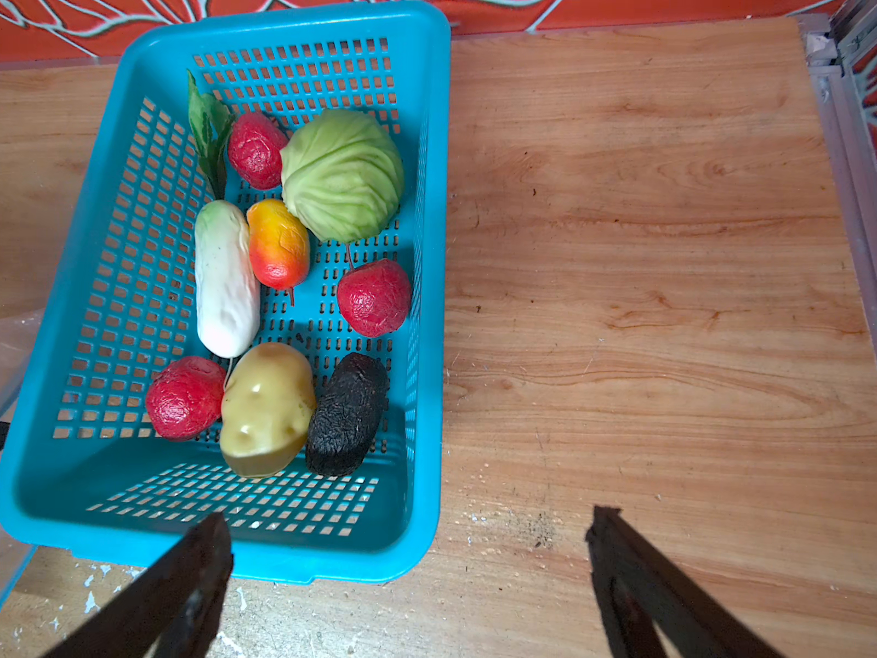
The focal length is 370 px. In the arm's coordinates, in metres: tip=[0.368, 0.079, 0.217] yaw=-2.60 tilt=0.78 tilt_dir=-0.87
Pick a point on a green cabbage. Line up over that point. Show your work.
Green cabbage: at (341, 160)
Going straight down, the gripper lands at: (436, 484)
Error right in the picture ≈ -0.066 m
Error up in the picture ≈ 0.202 m
Picture right, in the arm's axes = (cos(yaw), sin(yaw)) = (cos(-2.60), sin(-2.60)) = (-0.857, -0.516)
Picture up, in the arm's axes = (-sin(yaw), cos(yaw)) = (0.516, -0.857)
Move = error right × picture right + error up × picture up = -0.066 × (-0.857, -0.516) + 0.202 × (0.516, -0.857) = (0.161, -0.139) m
Target = tip + move = (0.368, 0.079) + (0.161, -0.139) = (0.529, -0.060) m
Length of the move = √(0.161² + (-0.139)²) = 0.213 m
Lined up to begin with (within 0.02 m)? 0.213 ≥ 0.02, so no
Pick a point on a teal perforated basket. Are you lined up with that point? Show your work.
Teal perforated basket: at (100, 489)
Going straight down, the gripper lands at: (436, 484)
Error right in the picture ≈ -0.226 m
Error up in the picture ≈ -0.010 m
Picture right, in the arm's axes = (cos(yaw), sin(yaw)) = (cos(-2.60), sin(-2.60)) = (-0.857, -0.516)
Picture up, in the arm's axes = (-sin(yaw), cos(yaw)) = (0.516, -0.857)
Move = error right × picture right + error up × picture up = -0.226 × (-0.857, -0.516) + (-0.010) × (0.516, -0.857) = (0.189, 0.125) m
Target = tip + move = (0.368, 0.079) + (0.189, 0.125) = (0.557, 0.204) m
Length of the move = √(0.189² + 0.125²) = 0.227 m
Lined up (within 0.02 m)? 0.227 ≥ 0.02, so no
